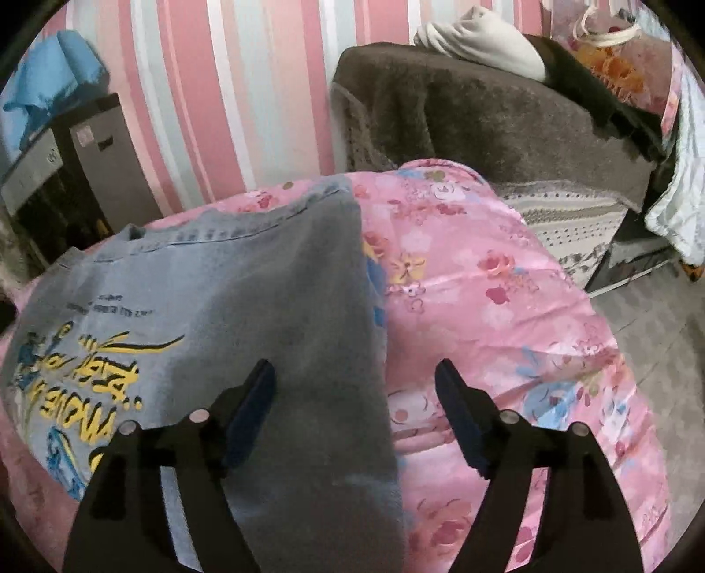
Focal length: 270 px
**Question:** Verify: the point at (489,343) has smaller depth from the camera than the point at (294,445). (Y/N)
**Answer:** N.

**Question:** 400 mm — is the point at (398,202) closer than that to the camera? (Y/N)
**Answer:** Y.

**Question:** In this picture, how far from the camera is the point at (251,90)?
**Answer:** Approx. 552 mm.

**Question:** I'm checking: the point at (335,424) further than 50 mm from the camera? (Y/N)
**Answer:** Y.

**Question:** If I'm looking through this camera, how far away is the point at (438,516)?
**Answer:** Approx. 86 mm.

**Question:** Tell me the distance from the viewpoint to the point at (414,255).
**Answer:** Approx. 211 mm.

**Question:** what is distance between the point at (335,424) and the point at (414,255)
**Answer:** Approx. 148 mm.

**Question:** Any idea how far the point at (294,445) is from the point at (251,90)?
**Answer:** Approx. 799 mm.

